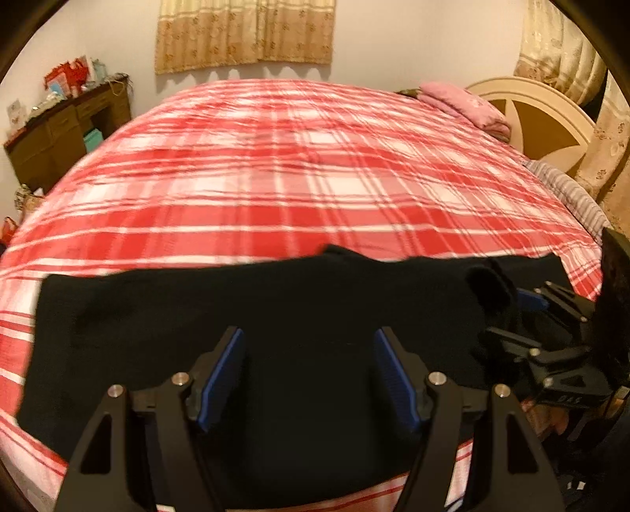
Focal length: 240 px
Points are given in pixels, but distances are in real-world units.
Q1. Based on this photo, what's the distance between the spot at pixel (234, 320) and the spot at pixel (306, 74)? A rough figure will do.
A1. Approx. 222 cm

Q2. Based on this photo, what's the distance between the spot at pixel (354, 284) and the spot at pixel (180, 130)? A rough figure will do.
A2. Approx. 42 cm

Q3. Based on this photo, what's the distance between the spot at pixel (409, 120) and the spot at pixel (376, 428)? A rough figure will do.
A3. Approx. 79 cm

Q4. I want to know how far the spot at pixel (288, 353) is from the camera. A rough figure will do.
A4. Approx. 13 cm

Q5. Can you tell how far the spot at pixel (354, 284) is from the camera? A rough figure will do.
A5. Approx. 16 cm

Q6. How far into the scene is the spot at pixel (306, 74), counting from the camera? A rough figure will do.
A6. Approx. 157 cm

